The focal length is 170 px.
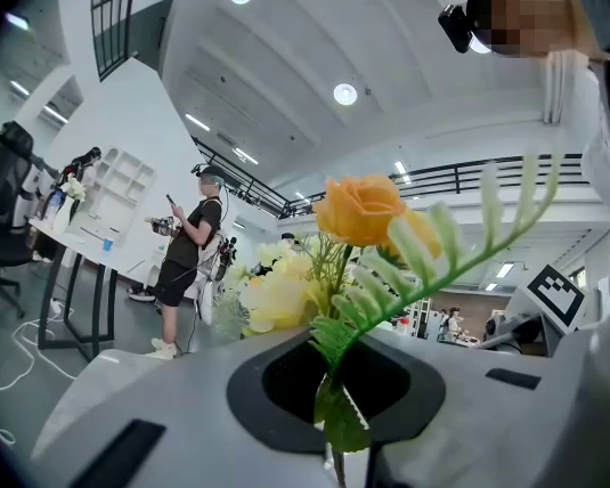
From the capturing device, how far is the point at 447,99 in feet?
8.752

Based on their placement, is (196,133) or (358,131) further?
(196,133)

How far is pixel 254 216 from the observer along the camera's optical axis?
5458mm

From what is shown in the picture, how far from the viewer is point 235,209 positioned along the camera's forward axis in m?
3.447

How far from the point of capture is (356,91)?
9.640 feet

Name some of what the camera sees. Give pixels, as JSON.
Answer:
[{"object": "orange bloom", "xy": [362, 210]}, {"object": "stem", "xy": [330, 401]}]

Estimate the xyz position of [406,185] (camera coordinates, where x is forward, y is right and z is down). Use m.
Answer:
(3.178, 2.142, -1.270)

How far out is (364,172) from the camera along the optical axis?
6297 millimetres

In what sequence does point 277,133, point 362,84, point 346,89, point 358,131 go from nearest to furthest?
point 346,89
point 362,84
point 358,131
point 277,133

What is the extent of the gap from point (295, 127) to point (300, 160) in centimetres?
140.7

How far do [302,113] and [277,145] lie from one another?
1963 mm

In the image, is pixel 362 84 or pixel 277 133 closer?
pixel 362 84

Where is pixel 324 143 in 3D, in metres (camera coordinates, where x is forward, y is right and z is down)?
(5.901, 0.657, -3.811)

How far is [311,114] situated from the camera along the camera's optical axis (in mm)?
5121

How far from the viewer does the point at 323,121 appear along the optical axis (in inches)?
207.56

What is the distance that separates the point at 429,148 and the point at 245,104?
634.4 cm

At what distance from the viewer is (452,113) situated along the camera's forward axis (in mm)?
2645

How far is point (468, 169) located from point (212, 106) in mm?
8419
